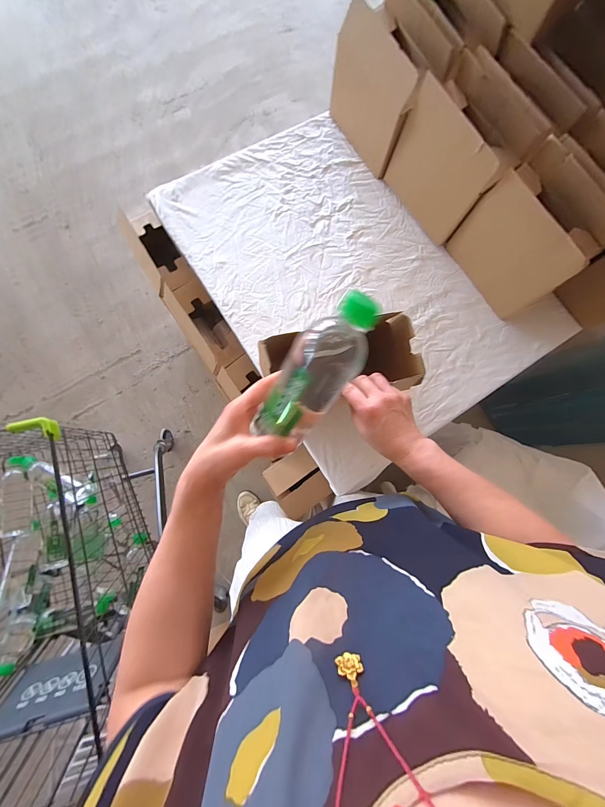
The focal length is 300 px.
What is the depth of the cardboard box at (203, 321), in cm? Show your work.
Opposite edges: (164, 283), (219, 368)
Physical span ~ 26.2 cm
Span in pixels = sqrt((219 - 164)**2 + (368 - 283)**2) = 101 px
Depth = focal length * physical span / span in pixels = 300 * 26.2 / 101 = 77.8 cm
